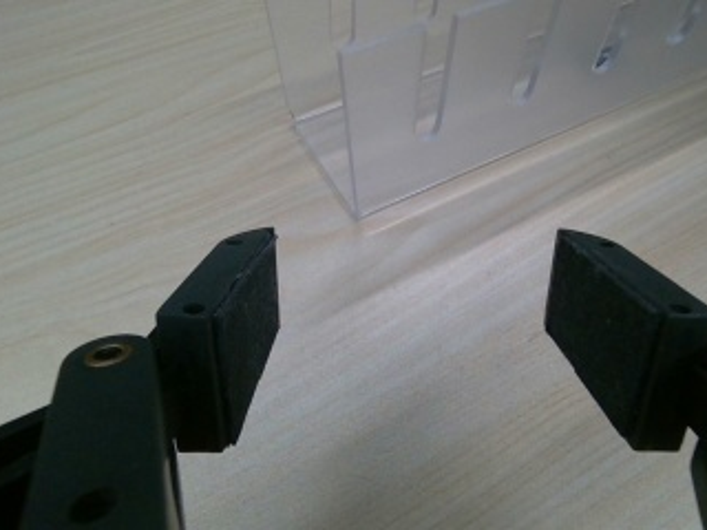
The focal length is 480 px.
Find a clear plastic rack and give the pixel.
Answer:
(491, 89)

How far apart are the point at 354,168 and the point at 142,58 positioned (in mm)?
162

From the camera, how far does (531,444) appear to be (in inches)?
5.12

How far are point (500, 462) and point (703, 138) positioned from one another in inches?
6.51

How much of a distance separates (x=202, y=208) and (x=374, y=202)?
68 millimetres

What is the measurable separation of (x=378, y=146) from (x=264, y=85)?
0.344 ft

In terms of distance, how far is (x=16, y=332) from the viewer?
16.4 centimetres

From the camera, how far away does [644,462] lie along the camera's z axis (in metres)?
0.124

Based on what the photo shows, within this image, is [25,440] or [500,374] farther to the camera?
[500,374]

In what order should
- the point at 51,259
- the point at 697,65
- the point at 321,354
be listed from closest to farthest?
1. the point at 321,354
2. the point at 51,259
3. the point at 697,65

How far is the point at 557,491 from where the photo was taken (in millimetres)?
123

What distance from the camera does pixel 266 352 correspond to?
0.096 metres

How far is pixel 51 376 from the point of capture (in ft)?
0.506

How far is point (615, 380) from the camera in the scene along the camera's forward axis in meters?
0.080

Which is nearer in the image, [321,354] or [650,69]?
[321,354]

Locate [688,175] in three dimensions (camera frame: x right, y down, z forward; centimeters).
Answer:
(13.3, -3.6, 18.1)

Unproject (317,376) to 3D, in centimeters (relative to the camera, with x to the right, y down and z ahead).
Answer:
(-1.1, 3.4, 14.7)

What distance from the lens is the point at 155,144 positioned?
21.3 cm
